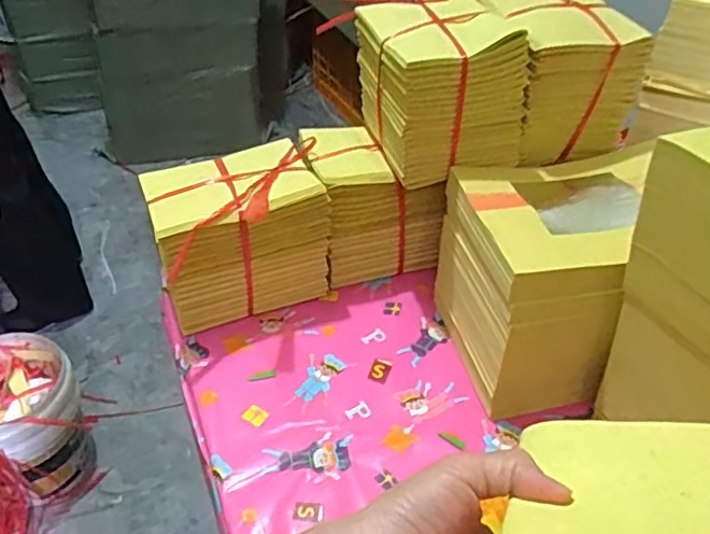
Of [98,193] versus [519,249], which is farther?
[98,193]

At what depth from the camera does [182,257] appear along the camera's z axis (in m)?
0.582

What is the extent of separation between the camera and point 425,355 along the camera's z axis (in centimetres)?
64.1

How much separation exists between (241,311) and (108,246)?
1375 millimetres

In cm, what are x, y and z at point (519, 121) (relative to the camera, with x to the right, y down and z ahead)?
(15.4, -13.7, 60.2)

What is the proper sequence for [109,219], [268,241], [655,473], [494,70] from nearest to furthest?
1. [655,473]
2. [494,70]
3. [268,241]
4. [109,219]

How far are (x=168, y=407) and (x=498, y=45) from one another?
46.89 inches

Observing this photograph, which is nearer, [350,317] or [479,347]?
[479,347]

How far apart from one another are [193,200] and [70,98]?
202.1 cm

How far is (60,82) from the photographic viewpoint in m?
2.326

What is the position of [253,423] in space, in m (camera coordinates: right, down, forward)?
(-0.092, 0.141, 0.576)

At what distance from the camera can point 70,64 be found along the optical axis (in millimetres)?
2236

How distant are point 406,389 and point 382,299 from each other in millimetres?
121

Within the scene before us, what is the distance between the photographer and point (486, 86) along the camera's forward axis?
570 mm

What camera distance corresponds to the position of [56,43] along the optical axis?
2223mm

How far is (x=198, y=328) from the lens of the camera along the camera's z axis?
25.66 inches

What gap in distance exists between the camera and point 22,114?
2.455 metres

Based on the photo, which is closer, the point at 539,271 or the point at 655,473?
the point at 655,473

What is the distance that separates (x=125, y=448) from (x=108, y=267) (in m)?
0.631

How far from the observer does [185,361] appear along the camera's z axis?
632mm

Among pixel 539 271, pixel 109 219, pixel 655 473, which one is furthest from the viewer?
pixel 109 219

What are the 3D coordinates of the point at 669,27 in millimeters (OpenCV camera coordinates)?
(323, -245, 656)

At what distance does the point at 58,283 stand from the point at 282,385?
1.295m
